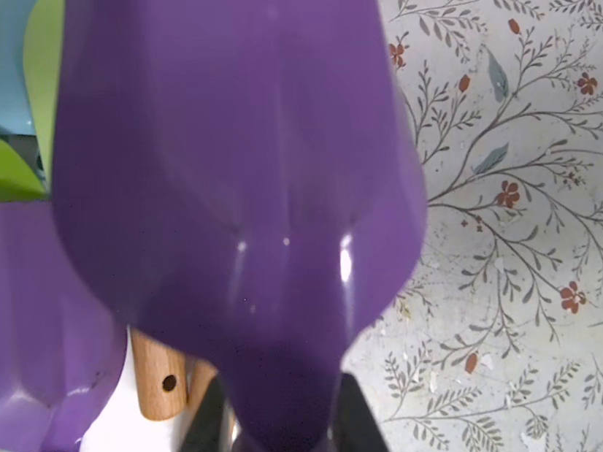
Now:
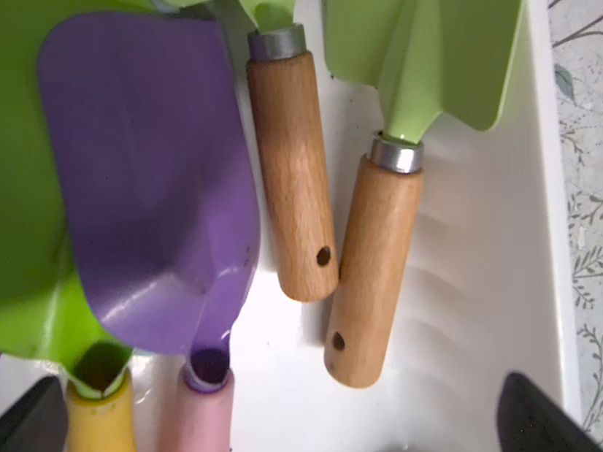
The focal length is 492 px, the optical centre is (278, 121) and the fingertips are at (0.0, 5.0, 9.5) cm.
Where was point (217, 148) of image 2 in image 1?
[79, 296]
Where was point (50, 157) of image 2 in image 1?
out of view
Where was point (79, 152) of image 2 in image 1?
out of view
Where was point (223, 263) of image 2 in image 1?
[73, 384]
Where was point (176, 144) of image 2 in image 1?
[43, 293]
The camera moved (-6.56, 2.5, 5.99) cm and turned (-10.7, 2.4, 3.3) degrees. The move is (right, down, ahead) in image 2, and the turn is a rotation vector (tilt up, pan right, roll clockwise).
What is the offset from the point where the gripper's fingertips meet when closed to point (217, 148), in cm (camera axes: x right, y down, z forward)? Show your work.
Match in image 1: (79, 296)
Lens distortion: small
Without the rotation = (79, 296) rotated by (10.7, -2.4, -3.3) degrees = (73, 211)
Disparity in x = 73 − 217 = -144 px
Pixels from centre = 73 − 278 = -205 px
Depth = (focal length × move right − pixels from centre × move ahead) ÷ disparity = (492 × (-6.56) − (-205) × 5.99) ÷ (-144) = (-3227.52 − (-1227.95)) ÷ (-144) = -1999.57 ÷ (-144) = 13.9 cm
Right of the camera = (x − centre x) × depth ÷ focal length = (217 − 278) × 13.9 ÷ 492 = -1.7 cm
Down from the camera = (y − centre y) × depth ÷ focal length = (148 − 121) × 13.9 ÷ 492 = 0.8 cm
From the fingertips = (right, down, depth) − fingertips = (-1.7, 0.8, 13.9) − (0.0, 5.0, 9.5) = (-1.7, -4.2, 4.4) cm
Between the fingers? no
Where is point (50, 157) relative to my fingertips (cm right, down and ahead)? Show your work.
Match in image 1: out of view, so can't triangulate
Depth by eye ≈ 11.3 cm
Right of the camera = (x − centre x) × depth ÷ focal length = (50 − 278) × 11.3 ÷ 492 = -5.2 cm
Down from the camera = (y − centre y) × depth ÷ focal length = (157 − 121) × 11.3 ÷ 492 = 0.8 cm
From the fingertips = (right, down, depth) − fingertips = (-5.2, 0.8, 11.3) − (0.0, 5.0, 9.5) = (-5.2, -4.2, 1.8) cm
Between the fingers? no
